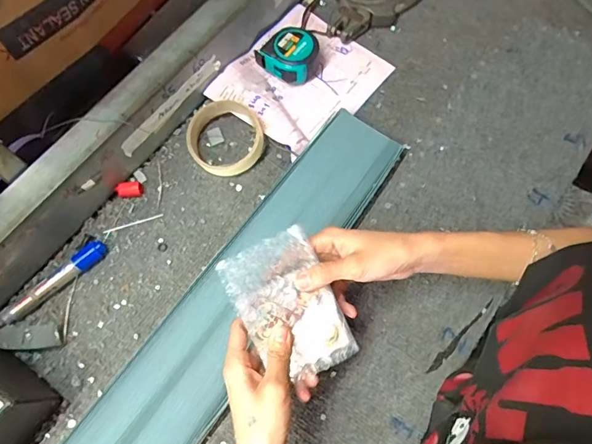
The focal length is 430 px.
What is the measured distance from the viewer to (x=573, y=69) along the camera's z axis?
55.3 cm

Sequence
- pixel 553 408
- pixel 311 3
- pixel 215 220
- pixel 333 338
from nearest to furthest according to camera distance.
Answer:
pixel 553 408, pixel 333 338, pixel 215 220, pixel 311 3

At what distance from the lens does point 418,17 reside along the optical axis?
0.587 metres

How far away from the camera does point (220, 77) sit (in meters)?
0.526

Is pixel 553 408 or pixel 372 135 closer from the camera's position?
pixel 553 408

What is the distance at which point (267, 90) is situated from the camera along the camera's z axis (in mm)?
533

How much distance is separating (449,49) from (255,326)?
44.4cm

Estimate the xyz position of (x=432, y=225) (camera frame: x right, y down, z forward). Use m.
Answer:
(0.154, 0.005, 0.486)

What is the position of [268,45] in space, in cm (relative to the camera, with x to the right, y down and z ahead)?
(-3.4, -21.4, 52.4)

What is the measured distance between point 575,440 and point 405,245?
189mm

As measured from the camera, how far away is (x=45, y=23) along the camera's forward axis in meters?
0.409

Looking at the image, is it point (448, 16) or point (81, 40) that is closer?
point (81, 40)

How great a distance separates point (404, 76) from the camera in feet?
1.812

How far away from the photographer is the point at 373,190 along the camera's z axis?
19.28 inches

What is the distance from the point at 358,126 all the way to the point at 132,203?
10.87 inches

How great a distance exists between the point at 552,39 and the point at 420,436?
1.705 ft

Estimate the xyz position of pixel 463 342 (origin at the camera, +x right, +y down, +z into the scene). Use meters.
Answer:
(0.171, 0.123, 0.440)

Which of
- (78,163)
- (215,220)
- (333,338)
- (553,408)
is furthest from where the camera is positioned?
(215,220)

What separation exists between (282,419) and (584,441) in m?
0.198

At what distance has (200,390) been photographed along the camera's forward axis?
0.405 meters

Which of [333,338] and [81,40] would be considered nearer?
[333,338]

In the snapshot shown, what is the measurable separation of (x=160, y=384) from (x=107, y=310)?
10.1 cm

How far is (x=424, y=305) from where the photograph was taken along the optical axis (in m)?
0.456
